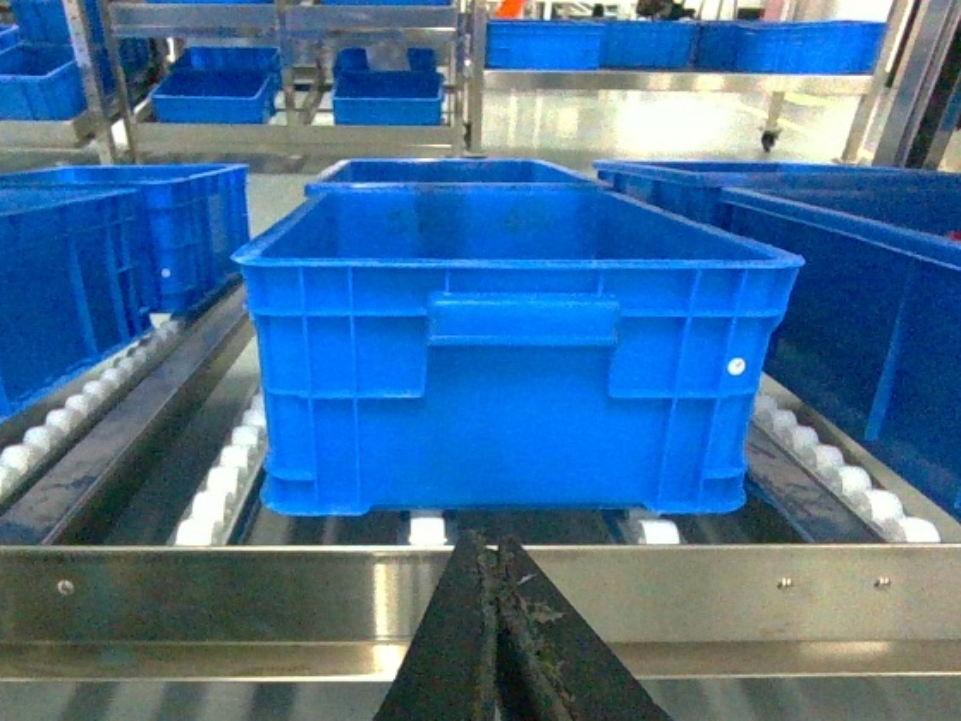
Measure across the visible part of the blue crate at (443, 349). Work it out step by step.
Real size ≈ 29.5 cm
Edges: (261, 351), (766, 346)
Size in pixels = √((766 − 261)² + (351 − 346)²) = 505 px
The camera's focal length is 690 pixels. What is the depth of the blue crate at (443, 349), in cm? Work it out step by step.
Distance from the camera = focal length × real size ÷ size in pixels = 690 × 29.5 ÷ 505 = 40.3 cm
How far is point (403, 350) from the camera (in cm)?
39.2
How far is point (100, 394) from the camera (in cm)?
67.6
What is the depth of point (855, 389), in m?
0.58
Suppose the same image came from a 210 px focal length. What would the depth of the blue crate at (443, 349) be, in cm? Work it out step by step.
Distance from the camera = focal length × real size ÷ size in pixels = 210 × 29.5 ÷ 505 = 12.3 cm
